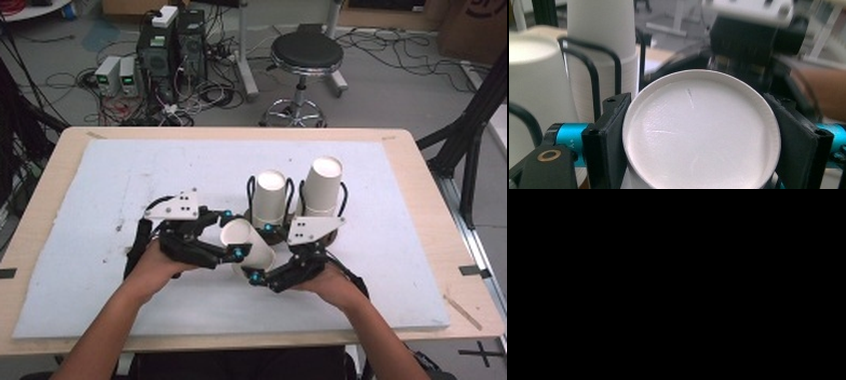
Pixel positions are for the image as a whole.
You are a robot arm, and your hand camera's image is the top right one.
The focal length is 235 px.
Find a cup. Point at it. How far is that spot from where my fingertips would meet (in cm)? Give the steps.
Where the fingertips would meet: at (695, 123), depth: about 11.4 cm
Cup: at (697, 140), depth: about 8.6 cm
Forward = object depth - fingertip depth = 8.6 - 11.4 = -2.8 cm
Right of the fingertips: about -0.2 cm
Down from the fingertips: about 0.5 cm
Total distance = sqrt(forward^2 + right^2 + down^2) = sqrt((-2.8)^2 + (-0.2)^2 + 0.5^2) = 2.9 cm
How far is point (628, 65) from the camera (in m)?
0.244
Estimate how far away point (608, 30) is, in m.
0.215
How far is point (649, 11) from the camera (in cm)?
330.1
